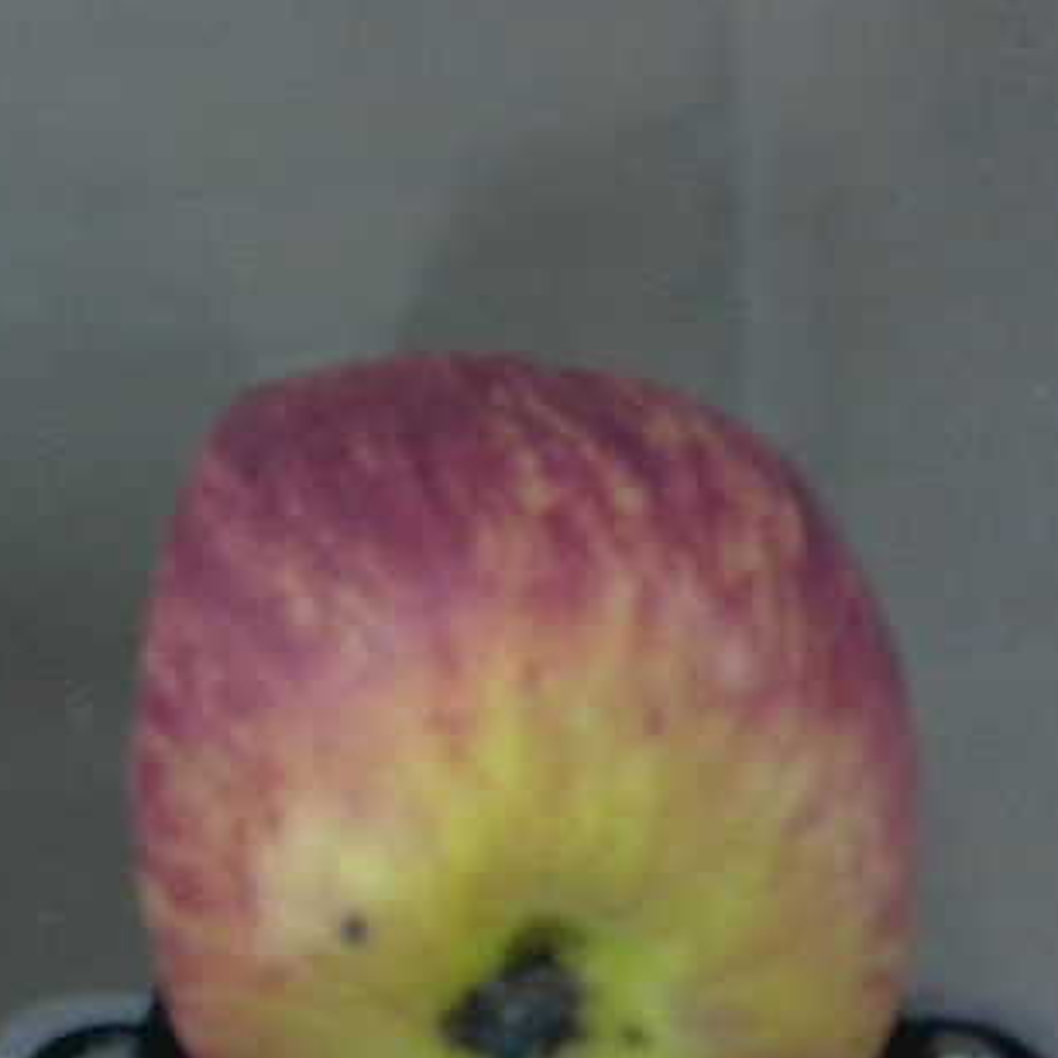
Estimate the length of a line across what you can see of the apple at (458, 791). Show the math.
Actual size ≈ 5.6 cm
Endpoints: (135, 791), (915, 791)
Apparent size = 915 − 135 = 780 px
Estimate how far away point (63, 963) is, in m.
0.22
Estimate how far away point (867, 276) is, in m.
0.20
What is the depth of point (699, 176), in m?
0.20
